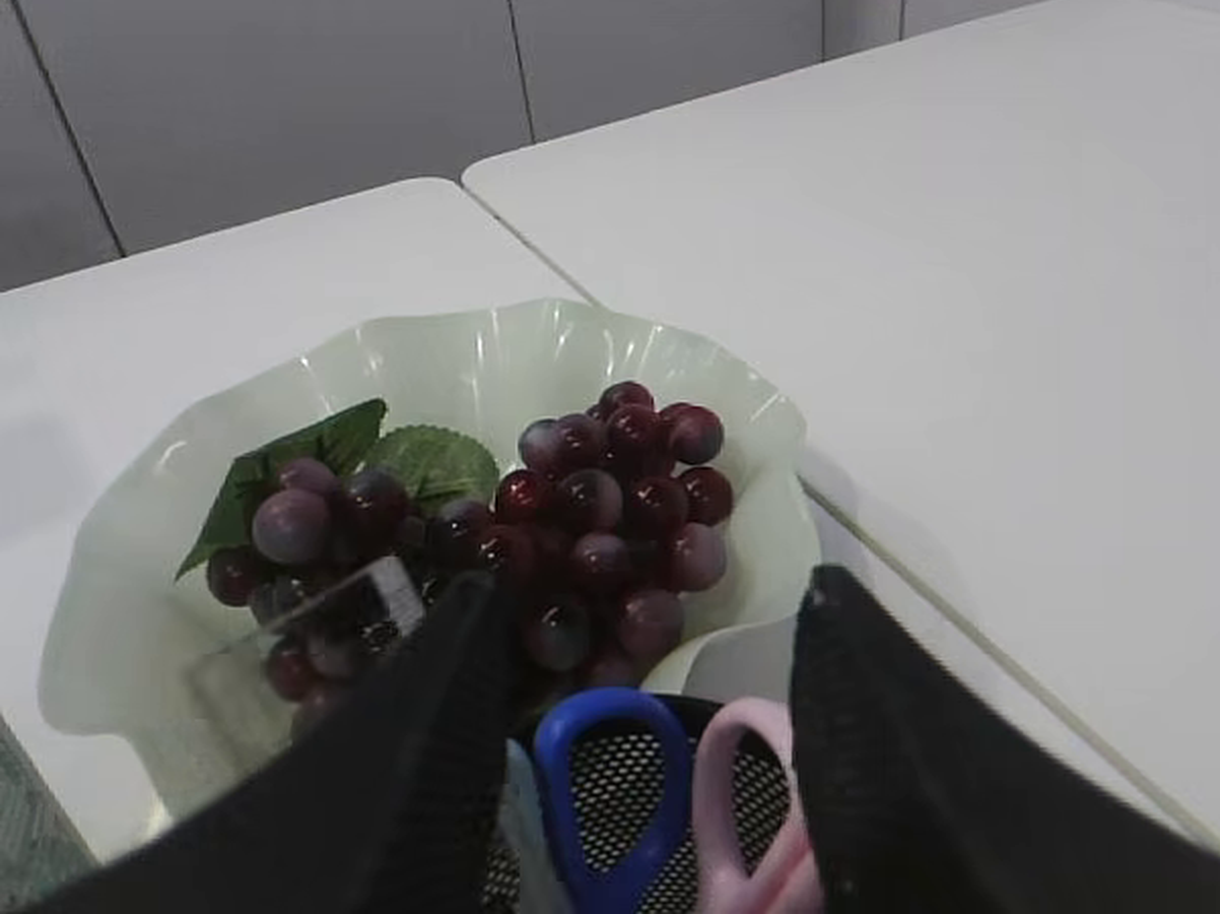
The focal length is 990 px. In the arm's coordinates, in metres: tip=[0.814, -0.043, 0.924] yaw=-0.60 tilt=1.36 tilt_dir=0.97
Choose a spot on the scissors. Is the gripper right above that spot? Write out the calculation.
Scissors: at (670, 793)
Going straight down, the gripper lands at: (653, 866)
Offset right in the image: about 0.003 m
Offset up in the image: about 0.009 m
Image right, in the arm's axes = (cos(yaw), sin(yaw)) = (cos(-0.60), sin(-0.60)) = (0.825, -0.565)
Image up, in the arm's axes = (-sin(yaw), cos(yaw)) = (0.565, 0.825)
Move = offset right * image right + offset up * image up = 0.003 * (0.825, -0.565) + 0.009 * (0.565, 0.825) = (0.008, 0.006) m
New position = tip + move = (0.814, -0.043) + (0.008, 0.006) = (0.822, -0.037) m
Length of the move = sqrt(0.008^2 + 0.006^2) = 0.010 m
Lined up (within 0.02 m)? 0.010 < 0.02, so yes
